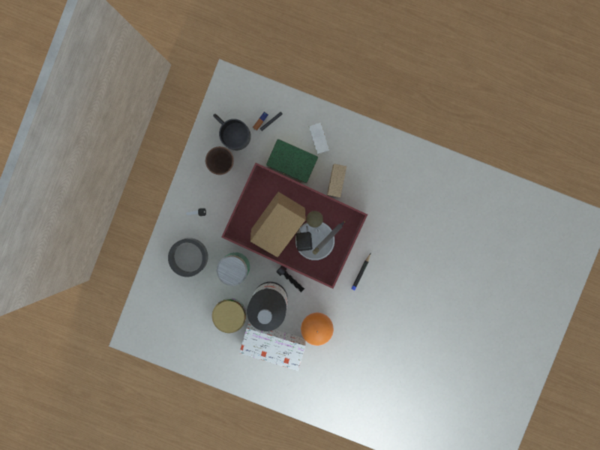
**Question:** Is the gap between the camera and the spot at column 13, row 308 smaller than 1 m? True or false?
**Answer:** false

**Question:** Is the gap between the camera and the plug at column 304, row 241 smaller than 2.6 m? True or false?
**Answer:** true

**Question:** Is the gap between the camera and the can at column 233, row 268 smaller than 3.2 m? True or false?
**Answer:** true

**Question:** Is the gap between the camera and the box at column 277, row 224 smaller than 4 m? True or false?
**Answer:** true

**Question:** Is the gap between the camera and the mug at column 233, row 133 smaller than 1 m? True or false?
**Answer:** false

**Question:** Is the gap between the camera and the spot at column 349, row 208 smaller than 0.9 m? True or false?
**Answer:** false

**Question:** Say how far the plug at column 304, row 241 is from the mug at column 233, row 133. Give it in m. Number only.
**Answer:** 0.3

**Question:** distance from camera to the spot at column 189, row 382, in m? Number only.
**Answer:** 2.9

